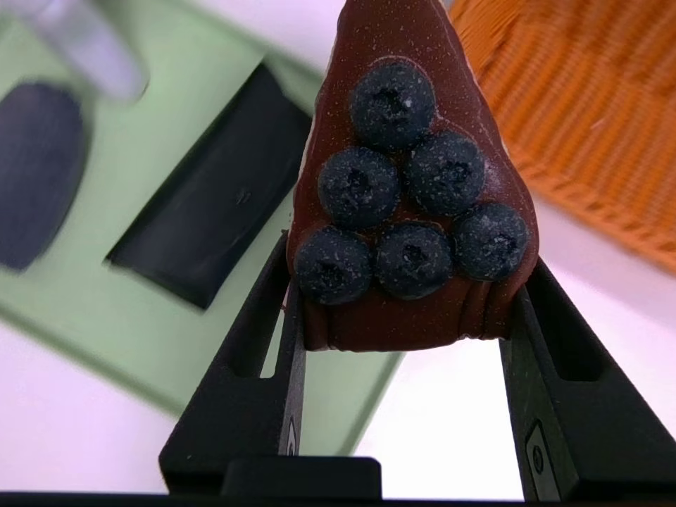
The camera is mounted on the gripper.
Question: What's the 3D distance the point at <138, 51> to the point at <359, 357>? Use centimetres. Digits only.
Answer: 28.9

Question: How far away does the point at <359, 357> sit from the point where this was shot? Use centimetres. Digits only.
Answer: 33.2

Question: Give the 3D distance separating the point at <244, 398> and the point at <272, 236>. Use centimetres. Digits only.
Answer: 26.3

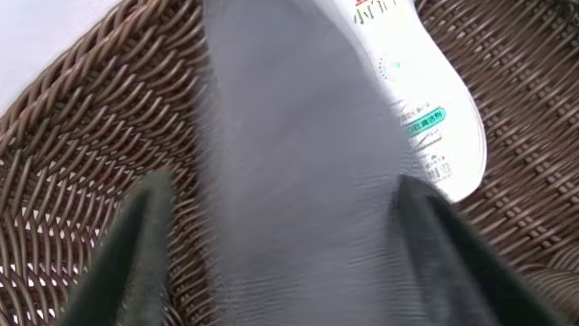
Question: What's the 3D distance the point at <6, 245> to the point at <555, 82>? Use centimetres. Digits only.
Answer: 25.0

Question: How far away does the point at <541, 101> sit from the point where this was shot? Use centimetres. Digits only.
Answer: 23.9

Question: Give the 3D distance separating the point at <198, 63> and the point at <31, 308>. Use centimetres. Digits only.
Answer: 12.7

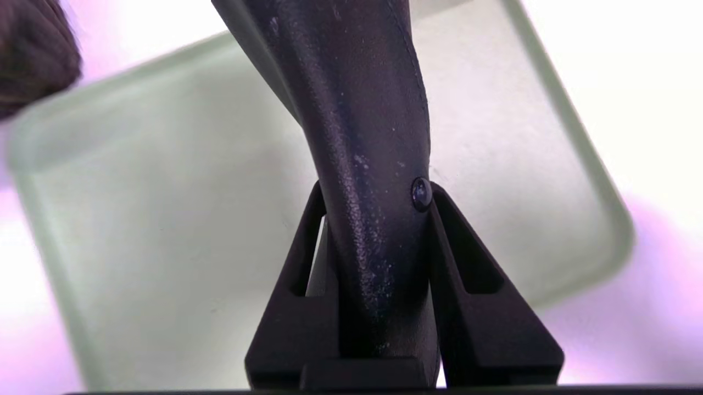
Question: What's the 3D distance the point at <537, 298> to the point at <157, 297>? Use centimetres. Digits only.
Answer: 26.5

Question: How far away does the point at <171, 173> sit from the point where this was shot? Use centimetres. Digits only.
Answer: 25.4

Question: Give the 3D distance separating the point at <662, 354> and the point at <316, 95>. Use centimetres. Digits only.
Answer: 31.0

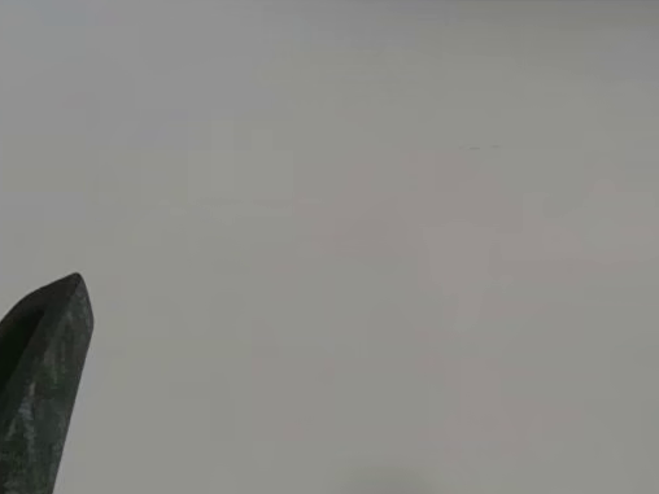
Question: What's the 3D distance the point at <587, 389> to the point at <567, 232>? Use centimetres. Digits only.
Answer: 6.9

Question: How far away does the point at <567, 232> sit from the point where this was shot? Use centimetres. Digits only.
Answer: 27.9

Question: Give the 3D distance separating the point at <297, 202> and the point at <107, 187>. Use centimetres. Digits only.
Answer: 7.0

